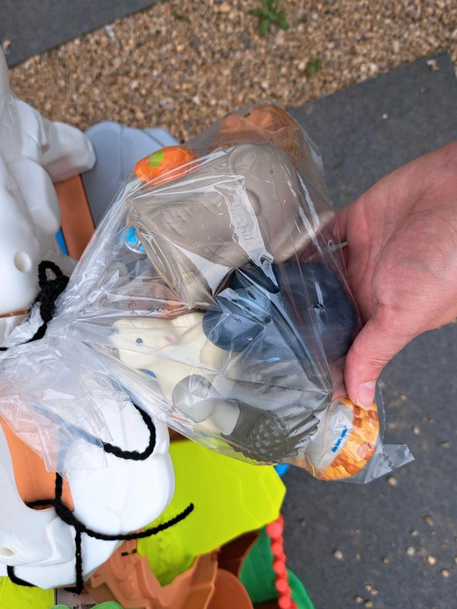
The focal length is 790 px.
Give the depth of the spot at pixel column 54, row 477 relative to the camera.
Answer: About 18.3 in
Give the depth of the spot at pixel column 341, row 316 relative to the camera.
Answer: About 19.2 in
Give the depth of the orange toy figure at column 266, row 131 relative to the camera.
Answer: About 21.7 in
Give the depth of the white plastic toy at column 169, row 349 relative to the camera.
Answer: About 17.9 in
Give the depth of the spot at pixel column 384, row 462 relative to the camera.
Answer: About 21.5 in
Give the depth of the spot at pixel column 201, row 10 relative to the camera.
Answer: About 29.4 in
